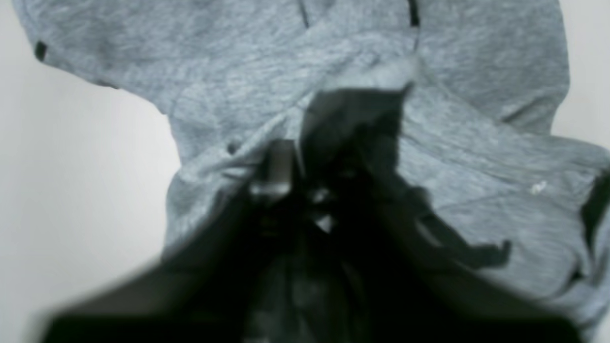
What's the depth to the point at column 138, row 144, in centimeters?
Estimated at 18.3 cm.

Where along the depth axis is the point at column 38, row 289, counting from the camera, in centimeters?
Estimated at 20.1 cm.

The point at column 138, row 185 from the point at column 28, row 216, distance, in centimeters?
8.2 cm or so.

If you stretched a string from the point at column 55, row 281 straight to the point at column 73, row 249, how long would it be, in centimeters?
Roughly 3.1 cm in a straight line.

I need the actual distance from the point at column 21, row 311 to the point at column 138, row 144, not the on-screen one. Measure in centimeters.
I get 16.3 cm.

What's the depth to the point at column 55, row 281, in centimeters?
It's about 20.0 cm away.

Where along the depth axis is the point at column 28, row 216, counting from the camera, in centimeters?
The camera is 18.9 cm from the point at column 28, row 216.

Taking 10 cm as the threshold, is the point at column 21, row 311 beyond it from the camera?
yes

